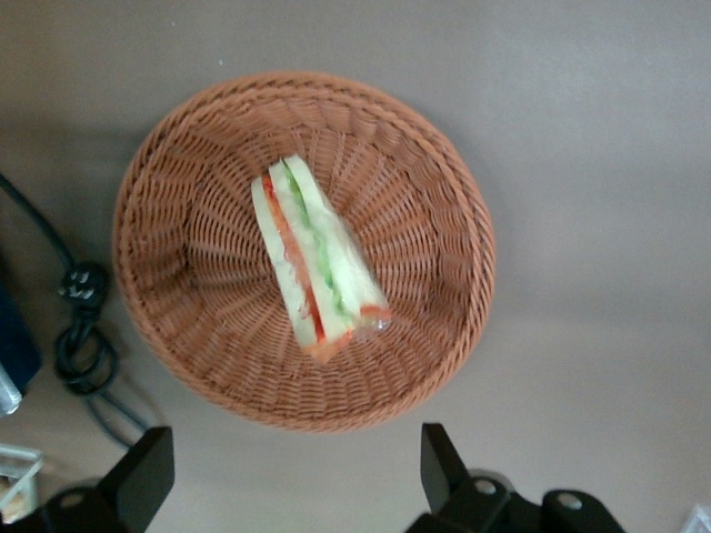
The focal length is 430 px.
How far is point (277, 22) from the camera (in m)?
0.315
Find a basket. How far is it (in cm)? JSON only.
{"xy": [467, 222], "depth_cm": 30.7}
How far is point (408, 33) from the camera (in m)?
0.312
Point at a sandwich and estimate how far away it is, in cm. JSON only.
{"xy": [317, 261], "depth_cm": 27.5}
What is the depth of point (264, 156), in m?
0.337
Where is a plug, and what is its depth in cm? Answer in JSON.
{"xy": [83, 289], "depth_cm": 37.8}
